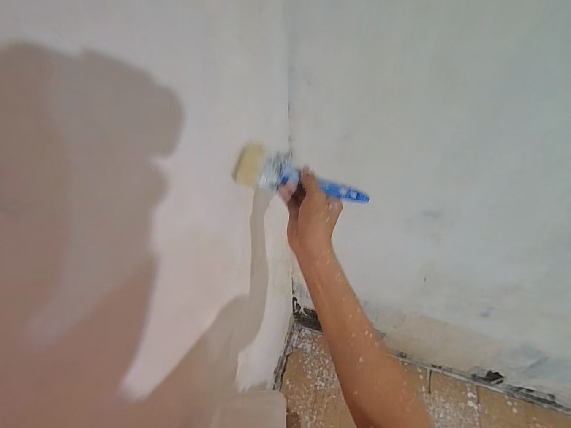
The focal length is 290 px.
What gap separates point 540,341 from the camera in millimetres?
921

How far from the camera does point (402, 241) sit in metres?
0.758

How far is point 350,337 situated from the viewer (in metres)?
0.348

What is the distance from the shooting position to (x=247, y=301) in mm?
647

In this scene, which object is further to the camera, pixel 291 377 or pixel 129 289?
pixel 291 377

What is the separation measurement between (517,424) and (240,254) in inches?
59.33

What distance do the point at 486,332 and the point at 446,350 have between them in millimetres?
262

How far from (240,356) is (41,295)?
0.580 meters

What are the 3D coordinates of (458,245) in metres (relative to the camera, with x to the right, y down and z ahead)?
(0.458, 0.084, 0.764)

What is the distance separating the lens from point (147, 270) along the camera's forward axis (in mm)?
288

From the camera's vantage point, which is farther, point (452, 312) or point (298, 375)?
point (298, 375)

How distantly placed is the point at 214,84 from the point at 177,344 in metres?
0.332

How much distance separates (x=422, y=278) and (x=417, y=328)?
0.380m

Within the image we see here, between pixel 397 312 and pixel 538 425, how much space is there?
2.676ft

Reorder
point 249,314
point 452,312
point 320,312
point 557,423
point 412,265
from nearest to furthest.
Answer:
1. point 320,312
2. point 249,314
3. point 412,265
4. point 452,312
5. point 557,423

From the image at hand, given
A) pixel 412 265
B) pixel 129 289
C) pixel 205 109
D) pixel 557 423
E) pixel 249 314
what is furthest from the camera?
pixel 557 423

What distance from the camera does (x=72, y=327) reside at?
22.2 centimetres

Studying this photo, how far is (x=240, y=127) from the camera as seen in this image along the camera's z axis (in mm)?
413

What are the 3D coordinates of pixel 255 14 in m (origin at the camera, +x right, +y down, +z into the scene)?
(-0.039, -0.255, 0.368)

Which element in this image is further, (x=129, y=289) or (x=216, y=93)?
(x=216, y=93)

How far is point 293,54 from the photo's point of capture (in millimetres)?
519

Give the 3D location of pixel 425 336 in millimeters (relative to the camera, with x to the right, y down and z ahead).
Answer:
(569, 499, 1173)

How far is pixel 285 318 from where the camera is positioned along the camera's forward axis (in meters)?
1.222
